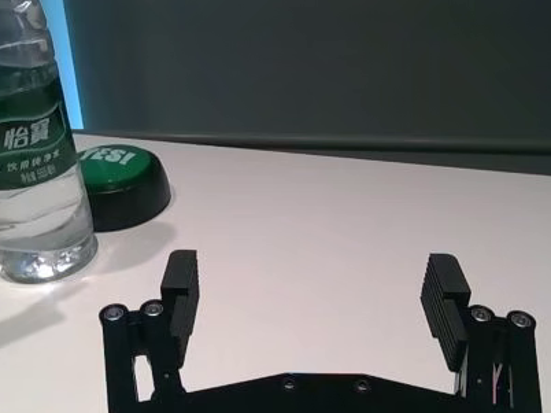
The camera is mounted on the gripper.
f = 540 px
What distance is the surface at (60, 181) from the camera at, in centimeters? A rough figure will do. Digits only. 33
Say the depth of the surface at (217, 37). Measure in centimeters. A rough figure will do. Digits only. 96
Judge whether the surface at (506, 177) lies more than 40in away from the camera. No
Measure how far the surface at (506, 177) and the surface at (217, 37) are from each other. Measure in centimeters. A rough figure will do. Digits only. 64
